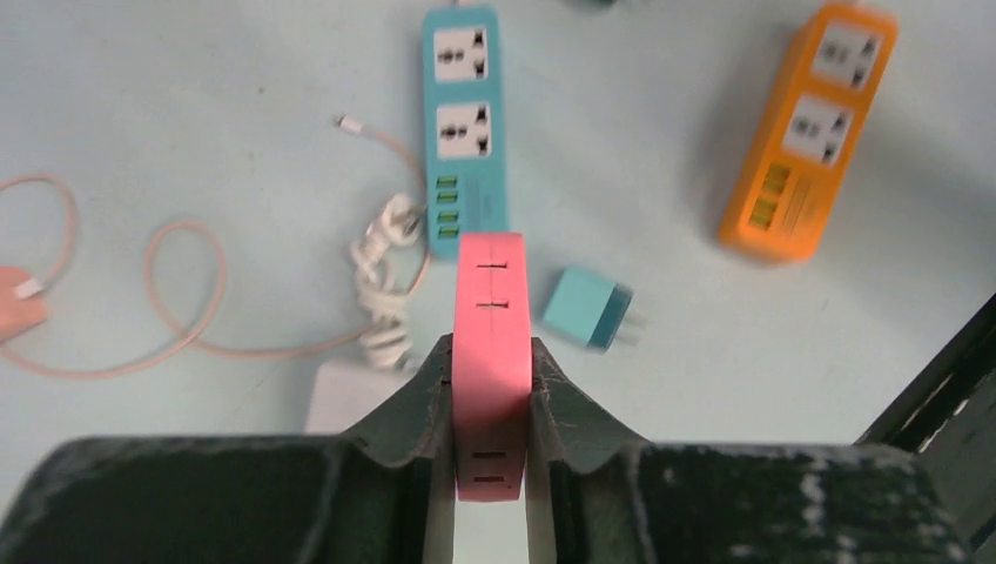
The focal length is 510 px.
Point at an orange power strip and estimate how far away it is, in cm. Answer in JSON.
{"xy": [835, 64], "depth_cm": 30.1}
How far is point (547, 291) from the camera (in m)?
0.336
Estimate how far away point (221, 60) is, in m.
0.358
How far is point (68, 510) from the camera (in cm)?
3.2
